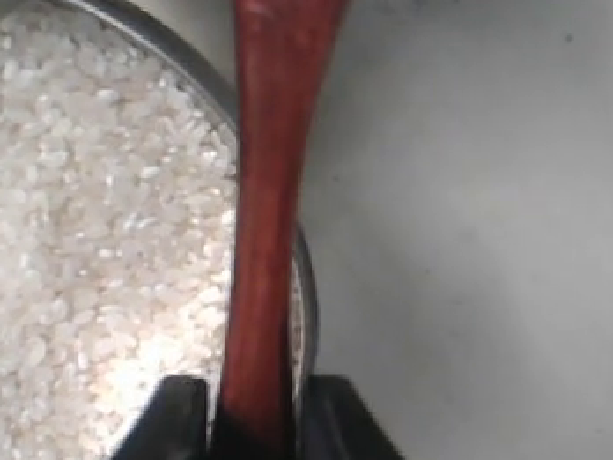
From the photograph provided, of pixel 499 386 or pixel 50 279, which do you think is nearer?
pixel 50 279

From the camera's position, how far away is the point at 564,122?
216 mm

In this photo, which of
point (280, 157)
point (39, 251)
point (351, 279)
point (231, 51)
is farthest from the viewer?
point (351, 279)

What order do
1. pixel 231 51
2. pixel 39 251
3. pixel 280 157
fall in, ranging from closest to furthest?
pixel 280 157 → pixel 39 251 → pixel 231 51

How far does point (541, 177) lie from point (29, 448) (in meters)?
0.138

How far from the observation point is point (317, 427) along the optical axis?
101 mm

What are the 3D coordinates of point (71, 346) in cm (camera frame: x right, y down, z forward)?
(-5.1, 2.5, 18.8)

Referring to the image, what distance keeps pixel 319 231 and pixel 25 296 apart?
7.6 cm

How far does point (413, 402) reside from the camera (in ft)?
0.792

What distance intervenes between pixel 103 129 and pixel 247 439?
0.295 ft

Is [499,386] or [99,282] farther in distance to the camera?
[499,386]

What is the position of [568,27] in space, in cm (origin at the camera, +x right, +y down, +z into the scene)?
(6.1, -4.8, 20.8)

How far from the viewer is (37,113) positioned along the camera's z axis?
0.171 m

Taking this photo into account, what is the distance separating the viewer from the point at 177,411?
0.103 metres

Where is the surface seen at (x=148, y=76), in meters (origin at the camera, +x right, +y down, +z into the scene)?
(-0.031, -0.030, 0.170)

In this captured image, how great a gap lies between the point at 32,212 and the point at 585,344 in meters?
0.148

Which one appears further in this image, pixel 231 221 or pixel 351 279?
pixel 351 279

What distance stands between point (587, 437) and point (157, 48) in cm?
16.9

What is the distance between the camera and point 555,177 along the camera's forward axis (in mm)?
221

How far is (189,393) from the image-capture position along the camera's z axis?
0.108 m

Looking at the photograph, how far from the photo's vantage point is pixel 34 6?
0.162m

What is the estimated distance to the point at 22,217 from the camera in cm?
18.1

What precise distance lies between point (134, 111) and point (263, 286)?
3.36 inches
